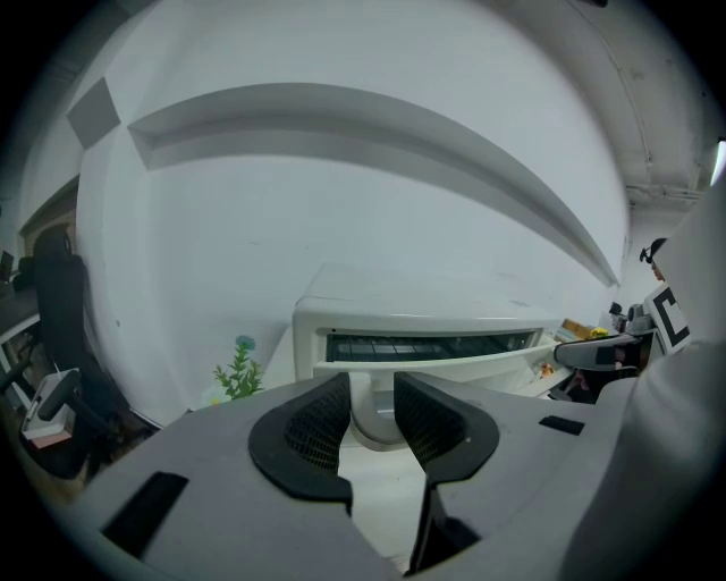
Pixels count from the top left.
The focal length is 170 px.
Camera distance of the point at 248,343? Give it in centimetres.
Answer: ~24.0 cm.
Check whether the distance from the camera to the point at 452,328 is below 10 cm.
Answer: No.
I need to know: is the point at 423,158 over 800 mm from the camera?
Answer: No.
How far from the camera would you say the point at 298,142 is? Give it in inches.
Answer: ~16.7 in.
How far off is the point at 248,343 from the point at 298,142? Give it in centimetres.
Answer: ~58.5 cm.
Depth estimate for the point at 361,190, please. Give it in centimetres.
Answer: ~50.2 cm.
